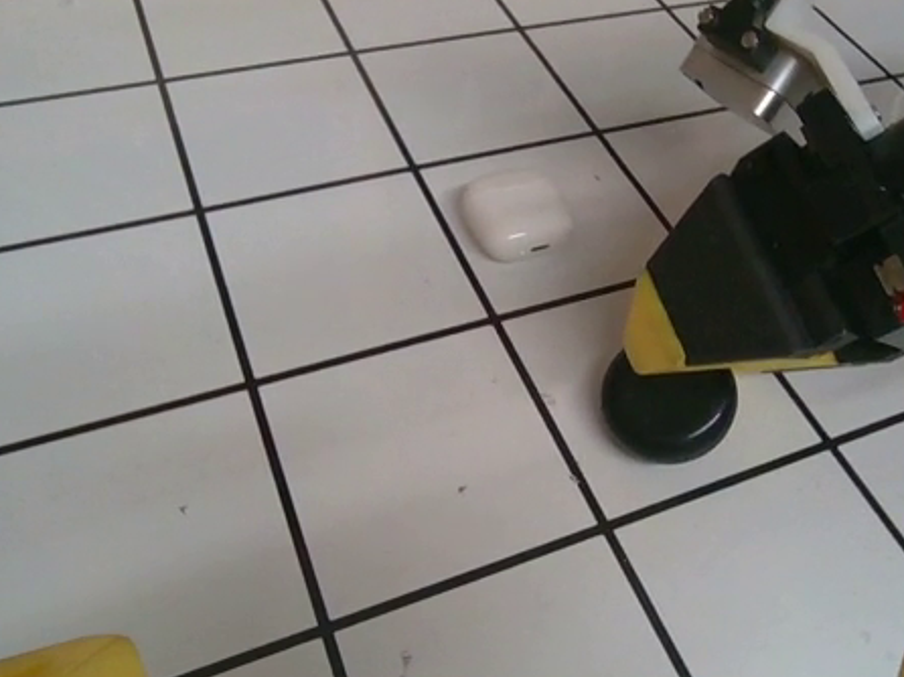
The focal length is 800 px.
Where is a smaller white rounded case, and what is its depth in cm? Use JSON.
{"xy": [515, 217], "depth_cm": 34.8}
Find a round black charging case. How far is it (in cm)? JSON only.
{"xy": [669, 414], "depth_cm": 28.8}
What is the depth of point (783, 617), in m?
0.267
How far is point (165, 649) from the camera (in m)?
0.242
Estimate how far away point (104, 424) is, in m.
0.285
